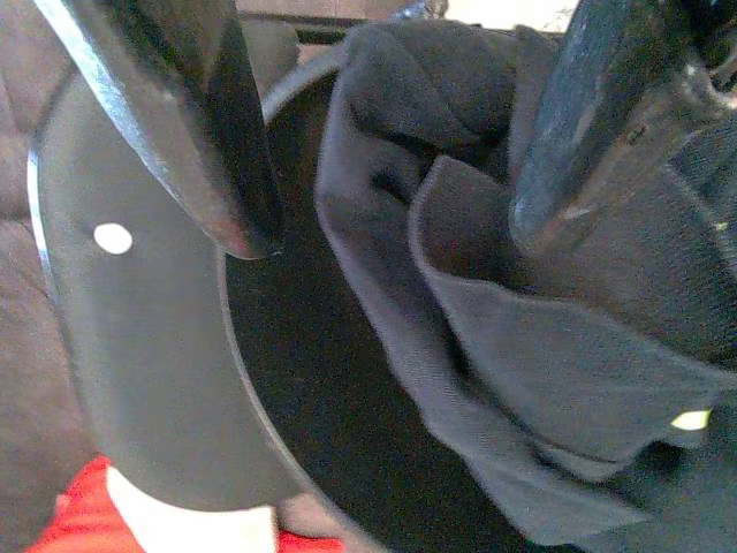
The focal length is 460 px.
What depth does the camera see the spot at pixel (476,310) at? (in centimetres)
11.0

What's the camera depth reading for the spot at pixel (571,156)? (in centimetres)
7.3

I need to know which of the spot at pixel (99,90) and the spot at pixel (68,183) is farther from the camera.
spot at pixel (68,183)

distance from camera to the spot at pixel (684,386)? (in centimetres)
10.2

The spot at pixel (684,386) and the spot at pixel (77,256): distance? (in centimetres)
35.2

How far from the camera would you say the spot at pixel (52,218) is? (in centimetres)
30.6

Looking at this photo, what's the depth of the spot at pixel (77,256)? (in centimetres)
31.7

